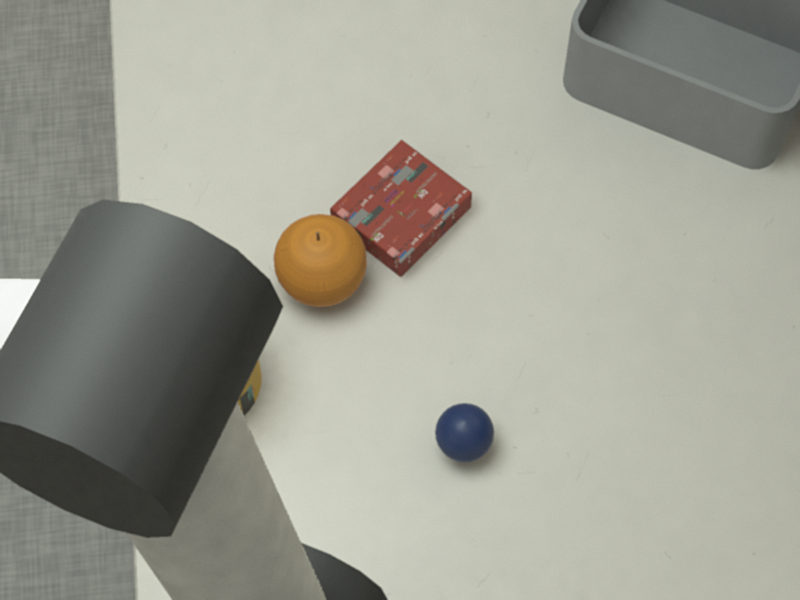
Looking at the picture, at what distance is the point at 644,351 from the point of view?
126.3 centimetres

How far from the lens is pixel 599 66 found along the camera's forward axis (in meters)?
1.313

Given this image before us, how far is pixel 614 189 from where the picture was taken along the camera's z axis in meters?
1.328

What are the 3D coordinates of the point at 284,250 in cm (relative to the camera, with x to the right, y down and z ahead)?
(-8.6, -3.7, 124.0)

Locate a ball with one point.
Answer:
[464,432]

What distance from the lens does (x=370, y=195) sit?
1297 mm

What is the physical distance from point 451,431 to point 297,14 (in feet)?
1.361

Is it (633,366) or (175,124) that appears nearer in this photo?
(633,366)

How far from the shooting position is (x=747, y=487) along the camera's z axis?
1214 mm

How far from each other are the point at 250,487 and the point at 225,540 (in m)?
0.029

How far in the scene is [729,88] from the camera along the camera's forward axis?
4.486ft

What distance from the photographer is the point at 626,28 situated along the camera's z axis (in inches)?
54.91

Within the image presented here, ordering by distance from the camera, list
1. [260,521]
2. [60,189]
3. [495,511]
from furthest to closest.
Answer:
1. [60,189]
2. [495,511]
3. [260,521]

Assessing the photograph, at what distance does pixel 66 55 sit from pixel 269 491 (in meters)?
1.642

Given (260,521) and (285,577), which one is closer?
(260,521)

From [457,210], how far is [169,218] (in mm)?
669

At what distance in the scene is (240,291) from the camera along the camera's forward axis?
25.57 inches

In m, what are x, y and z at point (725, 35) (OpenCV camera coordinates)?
(0.271, -0.220, 1.391)
